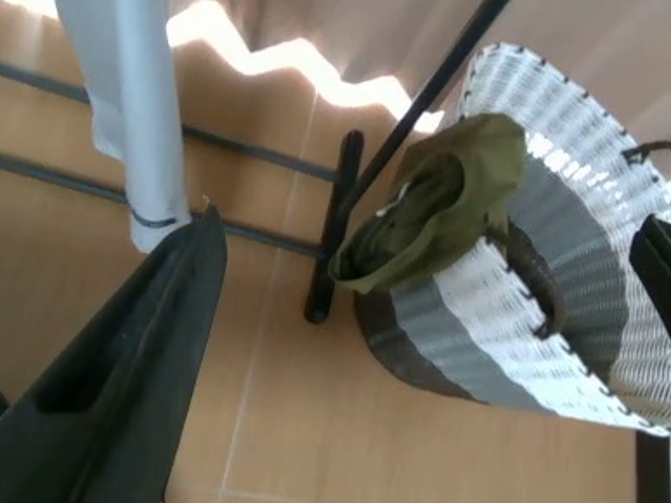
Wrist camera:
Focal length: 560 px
The image puts the spot at 25,151 at a depth of 92 centimetres.
Seen from the camera, of the spot at 11,156 and the spot at 280,103 the further one is the spot at 280,103.
The range from the camera to the spot at 84,156 is 95 centimetres.
The spot at 366,58 appears at a camera distance of 106 centimetres.
